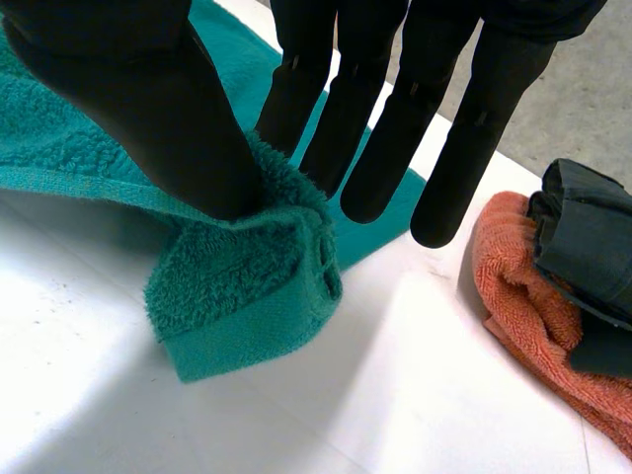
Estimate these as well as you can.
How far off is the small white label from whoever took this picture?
small white label not found
At which pixel can you see the orange cloth, and how far away, in cm?
x=533, y=295, 23.0 centimetres
